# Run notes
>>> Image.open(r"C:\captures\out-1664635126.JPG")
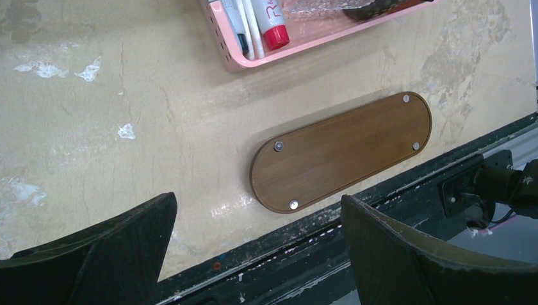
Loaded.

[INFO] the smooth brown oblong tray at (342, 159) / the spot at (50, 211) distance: 34.6 cm.
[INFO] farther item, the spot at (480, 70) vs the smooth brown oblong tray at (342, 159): The spot at (480, 70).
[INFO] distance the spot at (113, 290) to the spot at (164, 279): 27.8 cm.
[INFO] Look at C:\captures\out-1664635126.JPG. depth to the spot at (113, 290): 9.0 cm.
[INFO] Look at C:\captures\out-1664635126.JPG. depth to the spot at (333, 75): 39.3 cm.
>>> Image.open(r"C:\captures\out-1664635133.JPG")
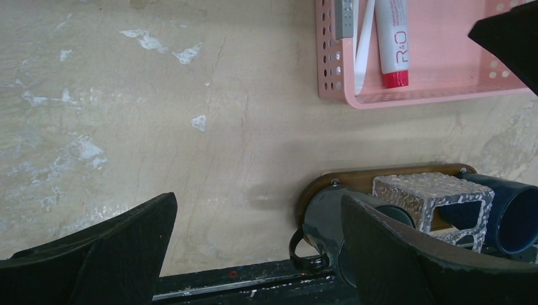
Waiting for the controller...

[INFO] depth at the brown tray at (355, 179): 34.5 cm.
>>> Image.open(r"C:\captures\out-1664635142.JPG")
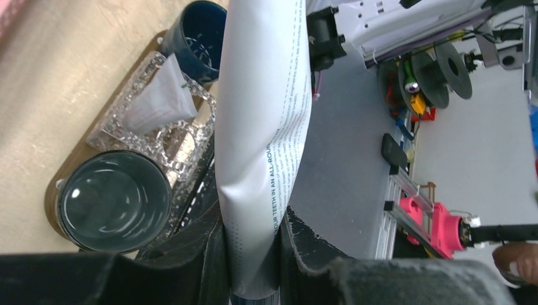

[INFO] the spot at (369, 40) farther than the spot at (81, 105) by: 10.5 cm.
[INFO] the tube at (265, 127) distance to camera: 8.2 cm.
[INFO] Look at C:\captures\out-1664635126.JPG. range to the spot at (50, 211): 28.6 cm.
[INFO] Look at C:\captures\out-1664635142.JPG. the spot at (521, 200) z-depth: 206.3 cm.
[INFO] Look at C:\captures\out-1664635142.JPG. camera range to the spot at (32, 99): 29.9 cm.
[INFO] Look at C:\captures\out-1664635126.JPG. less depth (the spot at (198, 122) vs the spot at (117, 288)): The spot at (117, 288).
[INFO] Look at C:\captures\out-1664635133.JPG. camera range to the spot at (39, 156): 26.0 cm.
